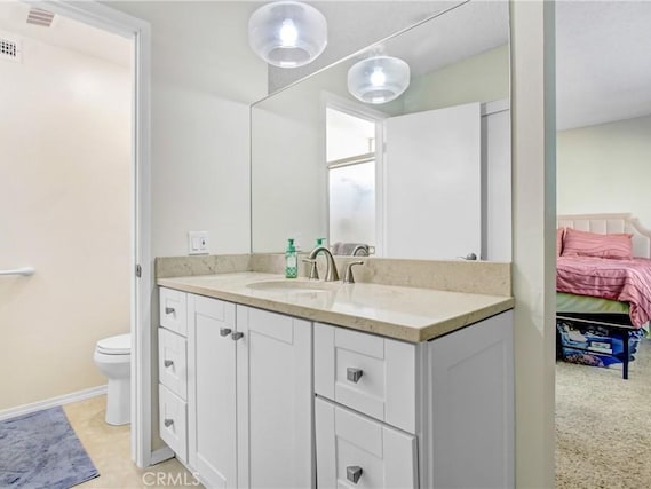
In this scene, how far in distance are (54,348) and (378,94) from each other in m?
2.53

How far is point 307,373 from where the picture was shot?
1.05 metres

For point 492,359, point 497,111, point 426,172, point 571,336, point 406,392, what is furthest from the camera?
point 571,336

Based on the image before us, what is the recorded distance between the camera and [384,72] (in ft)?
5.52

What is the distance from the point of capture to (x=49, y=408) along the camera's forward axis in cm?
228

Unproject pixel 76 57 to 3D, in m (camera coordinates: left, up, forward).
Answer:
(1.68, 1.26, 2.42)

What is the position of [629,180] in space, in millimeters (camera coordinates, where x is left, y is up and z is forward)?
(-3757, 793, 4728)

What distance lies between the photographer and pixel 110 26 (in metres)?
1.63

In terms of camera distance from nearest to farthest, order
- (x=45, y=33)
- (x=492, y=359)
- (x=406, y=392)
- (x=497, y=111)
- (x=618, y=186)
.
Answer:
1. (x=406, y=392)
2. (x=492, y=359)
3. (x=497, y=111)
4. (x=45, y=33)
5. (x=618, y=186)

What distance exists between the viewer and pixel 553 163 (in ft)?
3.84

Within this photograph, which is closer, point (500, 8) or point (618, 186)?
point (500, 8)

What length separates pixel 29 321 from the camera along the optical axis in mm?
2250

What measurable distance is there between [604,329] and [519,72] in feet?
9.09

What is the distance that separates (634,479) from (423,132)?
1813 millimetres

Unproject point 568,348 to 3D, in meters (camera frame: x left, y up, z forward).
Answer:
(-2.08, -0.90, 3.27)

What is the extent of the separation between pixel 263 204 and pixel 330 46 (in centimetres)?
96

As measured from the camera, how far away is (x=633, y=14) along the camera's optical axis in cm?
253

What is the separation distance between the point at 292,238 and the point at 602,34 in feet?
9.01

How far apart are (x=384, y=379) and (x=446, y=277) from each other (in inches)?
23.8

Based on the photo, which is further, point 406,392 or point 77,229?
point 77,229

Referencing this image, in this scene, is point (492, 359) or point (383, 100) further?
point (383, 100)

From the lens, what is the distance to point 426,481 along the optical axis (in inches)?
32.7

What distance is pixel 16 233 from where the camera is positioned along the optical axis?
2.20 m
